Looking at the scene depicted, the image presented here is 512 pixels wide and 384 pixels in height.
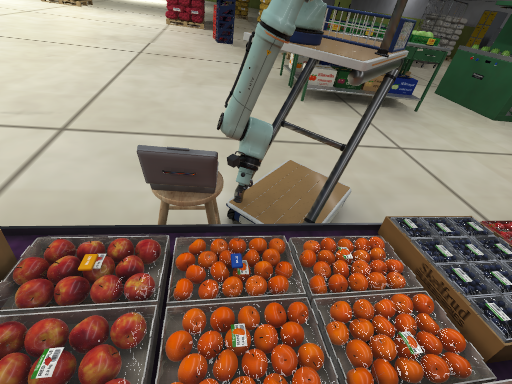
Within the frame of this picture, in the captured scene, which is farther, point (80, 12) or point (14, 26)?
point (80, 12)

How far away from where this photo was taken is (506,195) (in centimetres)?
224.7

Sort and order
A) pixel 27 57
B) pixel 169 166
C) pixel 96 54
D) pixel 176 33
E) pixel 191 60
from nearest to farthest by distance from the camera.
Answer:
pixel 169 166 → pixel 27 57 → pixel 96 54 → pixel 191 60 → pixel 176 33

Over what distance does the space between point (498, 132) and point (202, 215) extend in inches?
175.88

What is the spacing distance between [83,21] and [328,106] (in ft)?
21.877

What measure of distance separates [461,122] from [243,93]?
4532mm

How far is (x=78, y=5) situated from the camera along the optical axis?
8.478 meters

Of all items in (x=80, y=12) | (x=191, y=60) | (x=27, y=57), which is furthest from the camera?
(x=80, y=12)

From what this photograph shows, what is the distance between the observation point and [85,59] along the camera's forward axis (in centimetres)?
379.4

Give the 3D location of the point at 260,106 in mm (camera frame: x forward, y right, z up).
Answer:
(3204, 56, 1062)

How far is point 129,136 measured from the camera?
2.175 meters

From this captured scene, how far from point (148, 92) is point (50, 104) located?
0.977 m

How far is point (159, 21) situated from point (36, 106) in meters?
7.609

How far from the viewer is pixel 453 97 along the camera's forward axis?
482.8 centimetres

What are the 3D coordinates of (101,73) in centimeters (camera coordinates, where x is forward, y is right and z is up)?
(338.5, -202.8, 155.6)

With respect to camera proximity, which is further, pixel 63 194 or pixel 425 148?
pixel 425 148

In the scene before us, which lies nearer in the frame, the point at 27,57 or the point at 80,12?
the point at 27,57

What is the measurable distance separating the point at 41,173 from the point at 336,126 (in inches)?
108.69

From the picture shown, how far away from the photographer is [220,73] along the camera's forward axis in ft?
13.774

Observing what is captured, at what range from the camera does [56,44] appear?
4.251 metres

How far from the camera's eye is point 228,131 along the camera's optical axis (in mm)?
678

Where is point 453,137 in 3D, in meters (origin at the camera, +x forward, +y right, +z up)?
(3.260, 2.497, 0.689)

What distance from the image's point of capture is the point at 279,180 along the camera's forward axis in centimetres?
169.9
